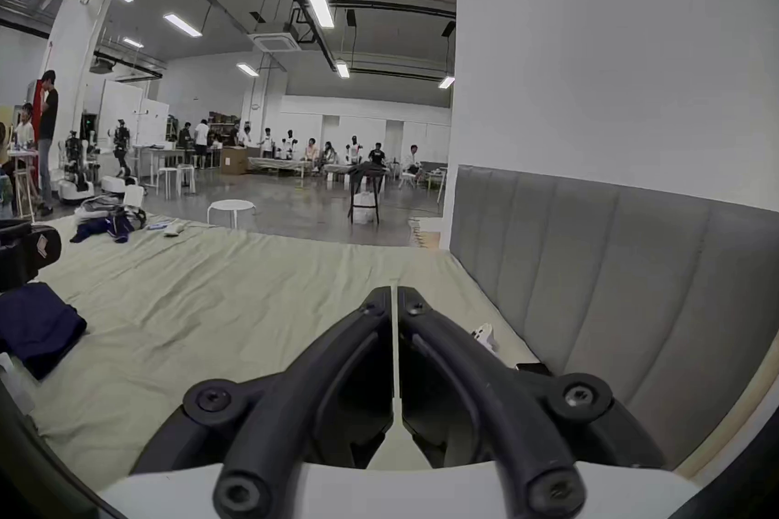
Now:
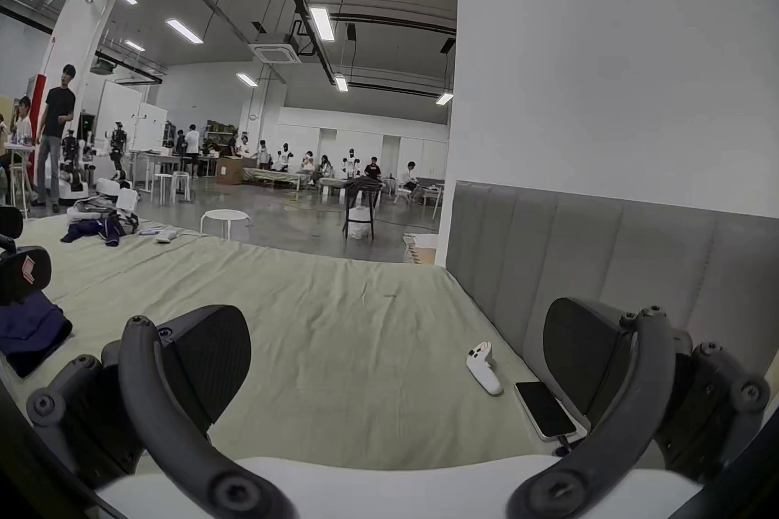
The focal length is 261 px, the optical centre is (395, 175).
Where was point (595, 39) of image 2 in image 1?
[593, 24]
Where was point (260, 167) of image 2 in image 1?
[264, 156]
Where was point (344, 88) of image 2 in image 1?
[345, 75]
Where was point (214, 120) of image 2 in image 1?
[216, 111]
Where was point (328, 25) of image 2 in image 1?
[327, 12]
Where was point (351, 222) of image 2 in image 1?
[356, 208]
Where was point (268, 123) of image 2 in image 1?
[271, 112]
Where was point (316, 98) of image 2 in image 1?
[318, 85]
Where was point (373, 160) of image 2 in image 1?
[377, 146]
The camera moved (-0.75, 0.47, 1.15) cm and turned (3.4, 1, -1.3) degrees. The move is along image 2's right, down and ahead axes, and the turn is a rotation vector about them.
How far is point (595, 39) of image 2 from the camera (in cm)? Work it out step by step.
Same point in image 1: (593, 24)
Lens distortion: too large to triangulate
Estimated depth ≈ 39.2 cm
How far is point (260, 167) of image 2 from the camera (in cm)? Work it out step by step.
Same point in image 1: (264, 156)
Lens distortion: too large to triangulate
Estimated depth ≈ 703.4 cm
